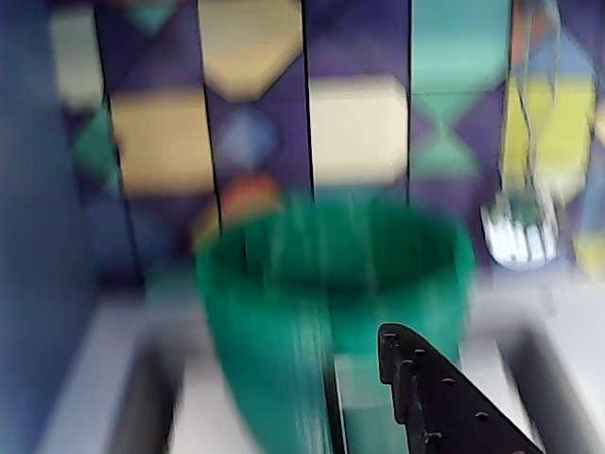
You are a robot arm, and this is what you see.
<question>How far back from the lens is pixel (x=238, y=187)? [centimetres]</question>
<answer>40.1cm</answer>
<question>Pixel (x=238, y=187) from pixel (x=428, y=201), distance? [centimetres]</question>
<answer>12.6cm</answer>
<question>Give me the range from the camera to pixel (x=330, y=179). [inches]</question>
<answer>15.9in</answer>
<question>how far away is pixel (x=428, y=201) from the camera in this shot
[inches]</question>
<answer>16.3in</answer>
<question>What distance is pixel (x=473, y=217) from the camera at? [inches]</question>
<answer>16.5in</answer>
